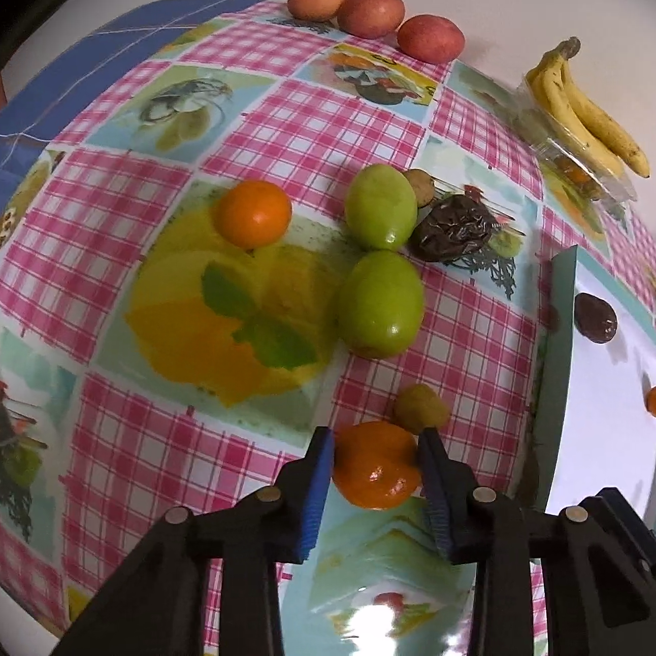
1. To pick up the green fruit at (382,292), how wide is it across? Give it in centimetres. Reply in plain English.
A grasp on the green fruit at (382,292) requires a jaw opening of about 3.6 cm.
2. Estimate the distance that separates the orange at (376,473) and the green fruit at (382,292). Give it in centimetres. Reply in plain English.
A string stretched from the orange at (376,473) to the green fruit at (382,292) would measure 6.9 cm.
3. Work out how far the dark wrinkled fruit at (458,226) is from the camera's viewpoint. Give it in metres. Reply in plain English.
The dark wrinkled fruit at (458,226) appears at a camera distance of 0.155 m.
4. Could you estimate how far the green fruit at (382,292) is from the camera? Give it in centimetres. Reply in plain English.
The estimated depth of the green fruit at (382,292) from the camera is 12.1 cm.
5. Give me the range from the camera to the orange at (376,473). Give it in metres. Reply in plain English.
Looking through the camera, the orange at (376,473) is about 0.109 m away.
